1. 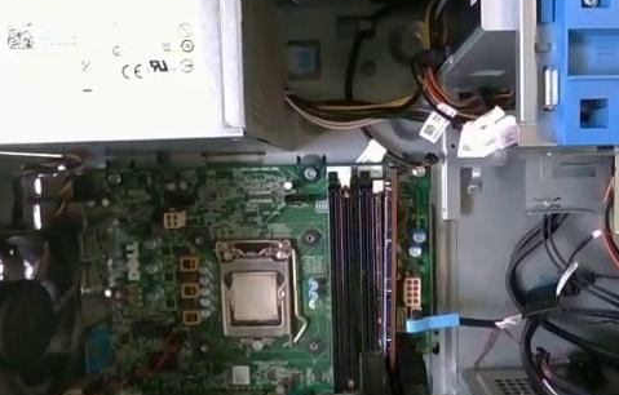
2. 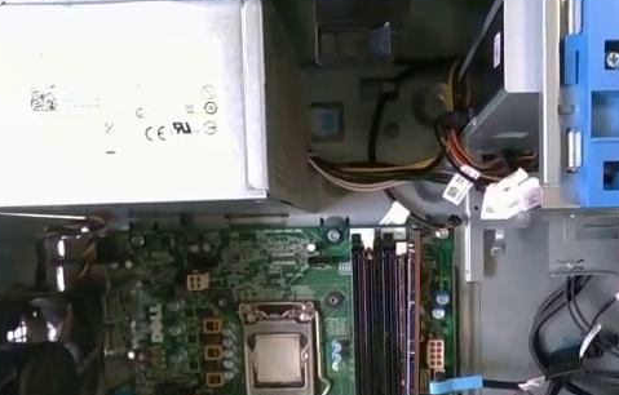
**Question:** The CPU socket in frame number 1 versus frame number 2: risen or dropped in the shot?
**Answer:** risen

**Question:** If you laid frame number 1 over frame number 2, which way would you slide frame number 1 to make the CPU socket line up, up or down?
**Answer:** down

